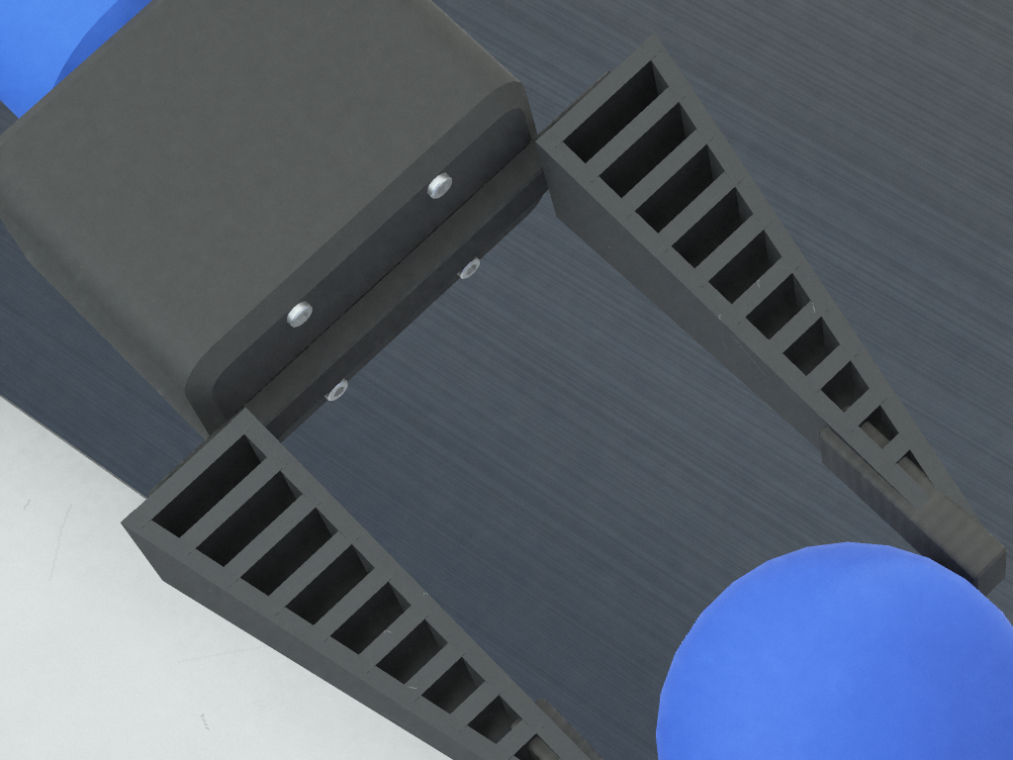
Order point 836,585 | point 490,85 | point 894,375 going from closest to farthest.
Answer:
point 836,585 < point 490,85 < point 894,375

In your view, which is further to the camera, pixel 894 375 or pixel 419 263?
pixel 894 375

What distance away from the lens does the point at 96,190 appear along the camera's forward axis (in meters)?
0.62

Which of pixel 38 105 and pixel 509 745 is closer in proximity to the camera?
pixel 509 745

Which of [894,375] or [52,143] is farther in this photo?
[894,375]

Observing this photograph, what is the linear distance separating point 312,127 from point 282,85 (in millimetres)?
10

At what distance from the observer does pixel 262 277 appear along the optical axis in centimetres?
60.9

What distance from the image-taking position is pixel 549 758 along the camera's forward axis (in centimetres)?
59.0

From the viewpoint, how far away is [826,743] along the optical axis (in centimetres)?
56.0

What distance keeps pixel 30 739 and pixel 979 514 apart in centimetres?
37.2

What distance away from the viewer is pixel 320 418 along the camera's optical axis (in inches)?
60.75

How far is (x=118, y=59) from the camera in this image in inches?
24.69

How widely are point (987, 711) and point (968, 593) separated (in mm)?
24

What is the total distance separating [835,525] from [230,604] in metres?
0.73

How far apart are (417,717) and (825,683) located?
74 mm

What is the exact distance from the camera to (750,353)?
2.001ft

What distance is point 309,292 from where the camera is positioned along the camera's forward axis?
610mm

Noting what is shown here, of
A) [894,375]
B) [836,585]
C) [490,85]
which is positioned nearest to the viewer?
[836,585]

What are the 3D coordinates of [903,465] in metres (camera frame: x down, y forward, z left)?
(0.015, 0.600, -0.069)

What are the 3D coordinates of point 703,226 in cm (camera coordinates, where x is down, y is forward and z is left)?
(-2.7, 61.8, -3.5)

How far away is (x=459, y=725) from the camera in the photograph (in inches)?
23.27

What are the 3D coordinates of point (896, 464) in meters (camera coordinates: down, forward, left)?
(0.015, 0.600, -0.067)

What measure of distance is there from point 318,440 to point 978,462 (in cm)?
40.3
